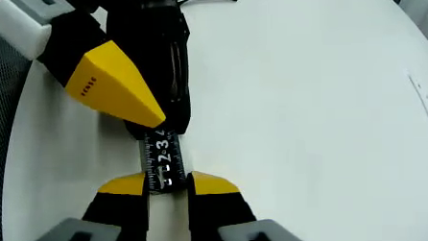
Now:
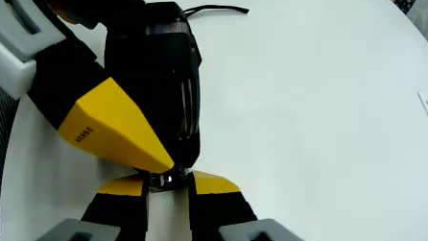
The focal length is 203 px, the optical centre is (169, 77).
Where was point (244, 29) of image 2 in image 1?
[236, 18]
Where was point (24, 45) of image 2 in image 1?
[42, 12]
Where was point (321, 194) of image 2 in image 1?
[312, 163]
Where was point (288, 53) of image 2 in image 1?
[275, 35]
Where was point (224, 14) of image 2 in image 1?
[215, 3]
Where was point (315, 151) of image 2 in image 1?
[303, 122]
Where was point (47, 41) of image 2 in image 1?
[60, 10]
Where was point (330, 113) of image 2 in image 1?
[317, 89]
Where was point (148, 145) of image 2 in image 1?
[144, 98]
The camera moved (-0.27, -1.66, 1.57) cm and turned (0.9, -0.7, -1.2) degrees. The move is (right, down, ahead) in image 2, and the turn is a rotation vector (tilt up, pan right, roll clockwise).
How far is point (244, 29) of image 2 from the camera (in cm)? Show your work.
Same point in image 1: (236, 18)
Lens distortion: too large to triangulate
Depth by eye ≈ 22.5 cm
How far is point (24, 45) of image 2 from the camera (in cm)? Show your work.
Same point in image 1: (42, 12)
Lens distortion: too large to triangulate
Depth by eye ≈ 5.6 cm
